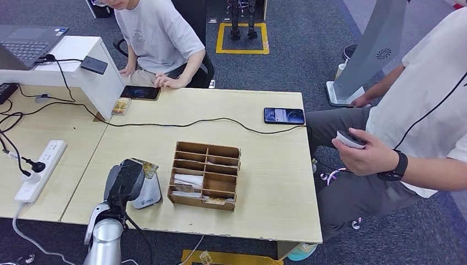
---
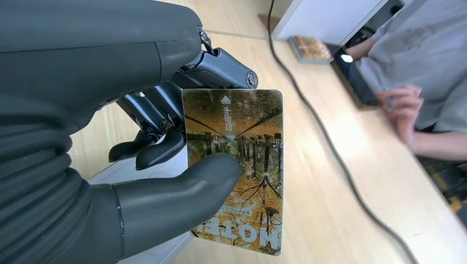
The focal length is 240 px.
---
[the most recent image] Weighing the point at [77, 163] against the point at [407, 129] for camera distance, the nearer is the point at [77, 163].
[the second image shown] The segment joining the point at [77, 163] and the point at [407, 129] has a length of 560 mm.
